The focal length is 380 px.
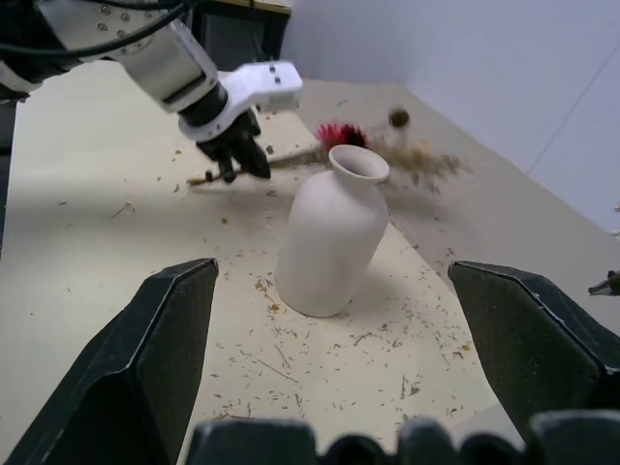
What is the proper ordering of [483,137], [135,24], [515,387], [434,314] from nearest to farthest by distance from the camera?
[515,387]
[135,24]
[434,314]
[483,137]

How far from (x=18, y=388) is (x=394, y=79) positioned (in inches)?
38.65

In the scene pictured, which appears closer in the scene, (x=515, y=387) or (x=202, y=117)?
(x=515, y=387)

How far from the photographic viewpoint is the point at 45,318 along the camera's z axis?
0.272 m

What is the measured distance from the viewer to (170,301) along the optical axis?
7.1 cm

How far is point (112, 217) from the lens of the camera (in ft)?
1.195

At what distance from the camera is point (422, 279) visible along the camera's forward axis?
16.41 inches

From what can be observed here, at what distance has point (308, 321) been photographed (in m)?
0.334

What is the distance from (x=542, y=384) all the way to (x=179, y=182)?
1.361ft

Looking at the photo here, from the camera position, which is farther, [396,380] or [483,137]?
[483,137]

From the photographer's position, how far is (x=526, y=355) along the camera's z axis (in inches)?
2.85

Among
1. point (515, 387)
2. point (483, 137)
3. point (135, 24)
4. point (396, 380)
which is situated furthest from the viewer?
point (483, 137)

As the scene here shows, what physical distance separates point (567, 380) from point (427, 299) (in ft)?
1.130

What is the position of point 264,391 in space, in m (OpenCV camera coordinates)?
(-0.030, 0.115, 0.274)

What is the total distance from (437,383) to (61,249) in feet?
1.105

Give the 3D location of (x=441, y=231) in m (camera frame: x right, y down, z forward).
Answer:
(0.177, -0.001, 0.503)

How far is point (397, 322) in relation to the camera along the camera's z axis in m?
0.360

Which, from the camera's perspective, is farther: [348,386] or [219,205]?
[219,205]

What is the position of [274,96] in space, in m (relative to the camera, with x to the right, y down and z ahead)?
(-0.030, -0.128, 0.362)

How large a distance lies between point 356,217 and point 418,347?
0.143 m

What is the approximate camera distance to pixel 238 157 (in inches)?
16.19

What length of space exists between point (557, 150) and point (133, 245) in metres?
0.701

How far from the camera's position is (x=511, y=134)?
74.0 cm
